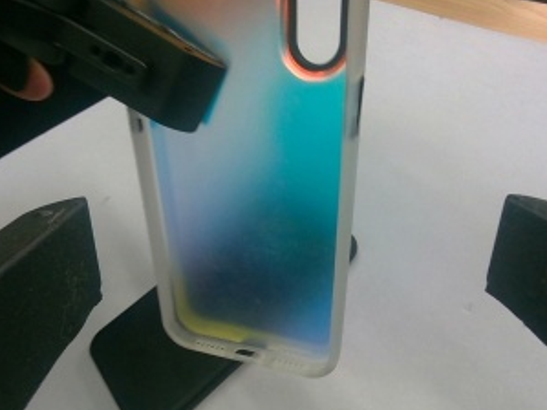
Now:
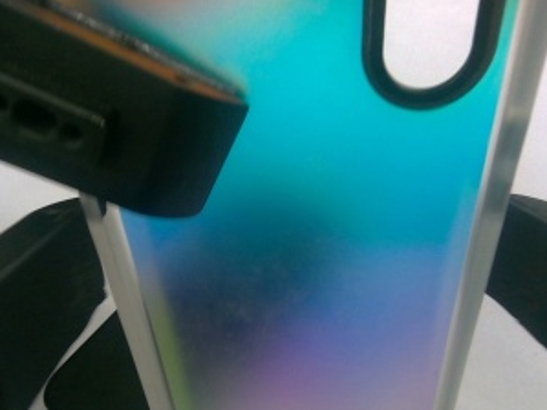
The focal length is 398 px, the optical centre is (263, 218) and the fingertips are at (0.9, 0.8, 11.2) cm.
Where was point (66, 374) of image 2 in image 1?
[107, 332]
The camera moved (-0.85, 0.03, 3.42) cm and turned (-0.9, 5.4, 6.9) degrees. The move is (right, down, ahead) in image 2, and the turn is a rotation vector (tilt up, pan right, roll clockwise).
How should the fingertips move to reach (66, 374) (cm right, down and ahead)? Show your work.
Match in image 1: (107, 332)
Lens distortion: small
With the camera's turn undone = (107, 332) rotated by (0.9, -5.4, -6.9) degrees = (78, 351)
Parallax in y = 351 - 374 = -23 px
Pixels from centre = 351 - 218 = 133 px
Depth = (focal length · move down - pixels from centre · move ahead) / parallax = (398 · 0.03 - 133 · 3.42) / (-23) = (11.94 - 454.86) / (-23) = -442.92 / (-23) = 19.3 cm
Right of the camera = (x - centre x) · depth / focal length = (66 - 263) · 19.3 / 398 = -9.6 cm
Down from the camera = (y - centre y) · depth / focal length = (374 - 218) · 19.3 / 398 = 7.6 cm
From the fingertips = (right, down, depth) - fingertips = (-9.6, 7.6, 19.3) - (0.9, 0.8, 11.2) = (-10.5, 6.8, 8.1) cm
Between the fingers? no
